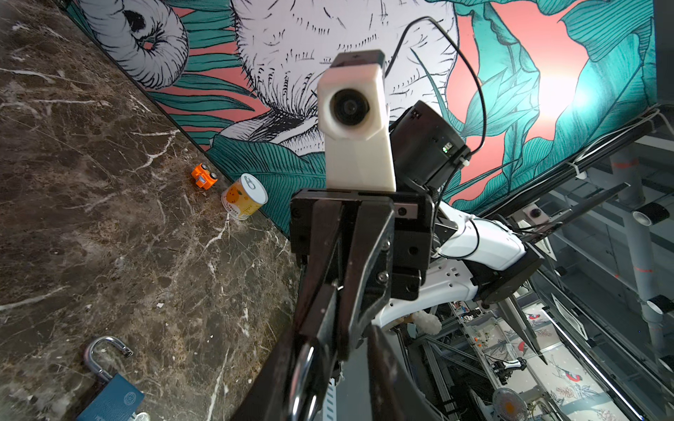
**Question:** Planning a pinch grasp on the can at (244, 196): how wide is it? Reply in plain English.
**Answer:** The can at (244, 196): about 9.2 cm.

**Question:** How much distance separates the camera from the blue padlock? Reply in plain English.
**Answer:** Maybe 21.1 cm.

**Question:** Give me the range from the camera to the can at (244, 196). Reply in plain English.
**Answer:** 48.6 cm or so.

**Question:** What's the spatial distance between the can at (244, 196) and the blue padlock at (116, 404)? Reply in plain English.
**Answer:** The distance is about 32.9 cm.

